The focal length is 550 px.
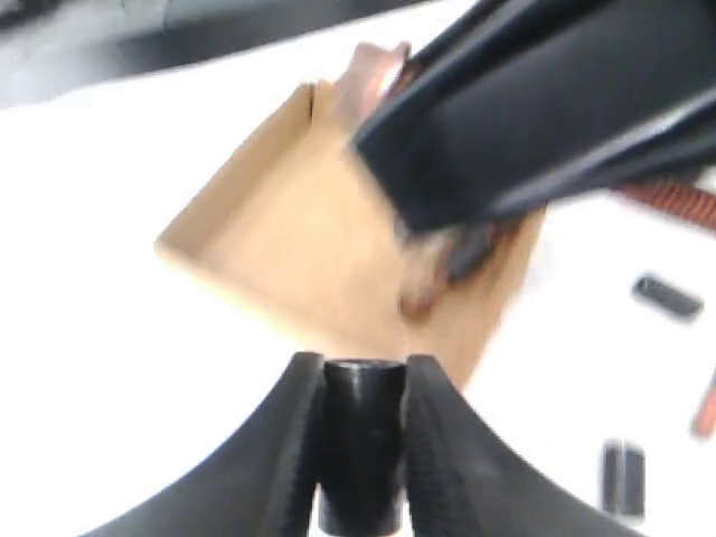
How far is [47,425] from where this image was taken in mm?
246

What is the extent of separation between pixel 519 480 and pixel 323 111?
294 millimetres

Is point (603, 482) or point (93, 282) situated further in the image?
point (93, 282)

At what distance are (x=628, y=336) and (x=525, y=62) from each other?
10.36 inches

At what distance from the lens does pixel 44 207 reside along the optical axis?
310mm

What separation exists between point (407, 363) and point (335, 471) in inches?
0.97

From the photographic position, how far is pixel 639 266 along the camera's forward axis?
0.321 metres

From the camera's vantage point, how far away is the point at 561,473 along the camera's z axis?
25.4 centimetres

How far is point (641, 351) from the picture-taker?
0.290 m

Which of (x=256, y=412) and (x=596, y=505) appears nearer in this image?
(x=256, y=412)

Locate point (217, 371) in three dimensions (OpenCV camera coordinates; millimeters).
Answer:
(-68, 61, 266)

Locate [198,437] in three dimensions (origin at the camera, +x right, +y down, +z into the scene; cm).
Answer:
(-7.2, 8.7, 24.9)

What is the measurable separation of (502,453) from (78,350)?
243 millimetres

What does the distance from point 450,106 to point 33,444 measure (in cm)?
24.9

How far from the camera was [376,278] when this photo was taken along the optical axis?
0.976ft

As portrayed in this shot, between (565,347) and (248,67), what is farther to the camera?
(248,67)

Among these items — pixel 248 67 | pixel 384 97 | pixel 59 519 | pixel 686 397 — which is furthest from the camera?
pixel 248 67

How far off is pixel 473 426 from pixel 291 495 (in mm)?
31

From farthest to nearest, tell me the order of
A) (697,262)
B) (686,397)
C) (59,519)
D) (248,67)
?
1. (248,67)
2. (697,262)
3. (686,397)
4. (59,519)

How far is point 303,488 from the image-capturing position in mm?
87

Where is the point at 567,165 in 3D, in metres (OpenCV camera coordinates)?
(0.028, -0.011, 0.075)

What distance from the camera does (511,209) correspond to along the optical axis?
80mm

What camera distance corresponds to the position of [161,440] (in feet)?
0.810
